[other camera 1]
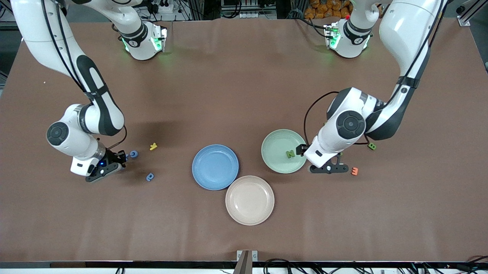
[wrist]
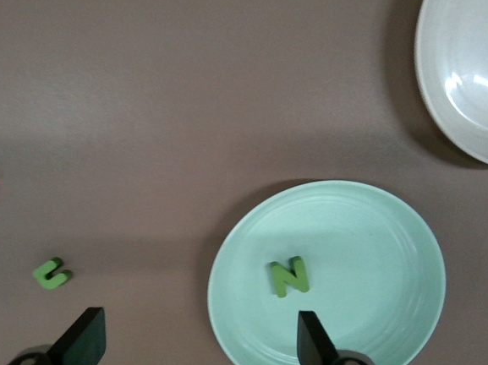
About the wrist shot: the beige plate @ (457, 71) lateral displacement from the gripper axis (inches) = right 8
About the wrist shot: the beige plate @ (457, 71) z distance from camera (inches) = 10
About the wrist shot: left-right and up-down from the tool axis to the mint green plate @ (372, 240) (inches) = right 6 / up 1
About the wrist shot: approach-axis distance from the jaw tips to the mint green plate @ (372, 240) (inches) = 5
